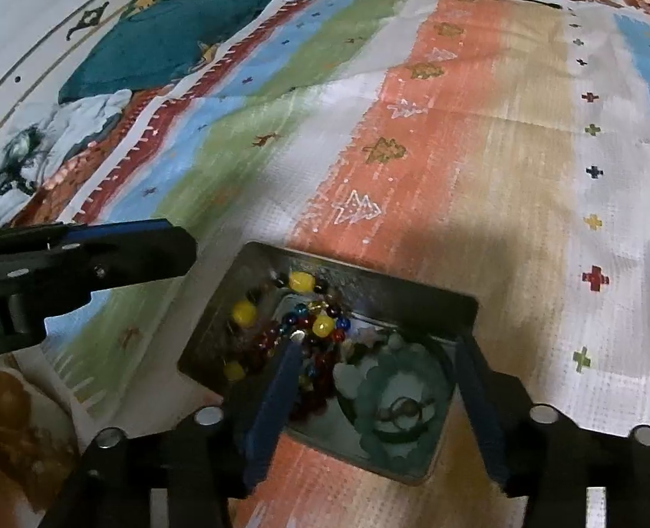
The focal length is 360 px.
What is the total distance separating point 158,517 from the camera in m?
0.187

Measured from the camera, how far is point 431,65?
0.365 meters

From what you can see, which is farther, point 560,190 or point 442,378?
point 560,190

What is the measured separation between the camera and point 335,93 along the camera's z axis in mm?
383

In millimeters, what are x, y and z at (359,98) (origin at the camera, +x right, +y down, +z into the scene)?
(34, -185, 376)

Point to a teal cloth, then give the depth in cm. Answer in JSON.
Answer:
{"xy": [190, 10], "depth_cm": 59.1}

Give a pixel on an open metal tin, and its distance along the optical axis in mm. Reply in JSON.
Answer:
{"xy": [366, 284], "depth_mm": 198}

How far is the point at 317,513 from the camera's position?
6.86 inches

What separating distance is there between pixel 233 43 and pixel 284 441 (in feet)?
2.254

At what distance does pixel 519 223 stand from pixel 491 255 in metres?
0.037

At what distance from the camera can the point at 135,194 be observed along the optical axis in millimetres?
410

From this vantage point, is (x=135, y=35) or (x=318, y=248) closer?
(x=318, y=248)

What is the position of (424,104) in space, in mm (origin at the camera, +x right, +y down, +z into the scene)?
(99, -167, 342)

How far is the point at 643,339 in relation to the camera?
0.530 ft

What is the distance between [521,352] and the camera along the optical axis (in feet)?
0.631

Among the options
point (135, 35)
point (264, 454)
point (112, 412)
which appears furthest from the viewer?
point (135, 35)

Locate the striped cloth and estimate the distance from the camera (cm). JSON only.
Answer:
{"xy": [502, 139], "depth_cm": 28.8}

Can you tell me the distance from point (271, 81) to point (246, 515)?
19.53 inches

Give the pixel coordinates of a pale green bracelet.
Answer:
[384,387]

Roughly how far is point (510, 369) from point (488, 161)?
0.181 m

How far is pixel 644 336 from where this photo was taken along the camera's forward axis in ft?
0.531
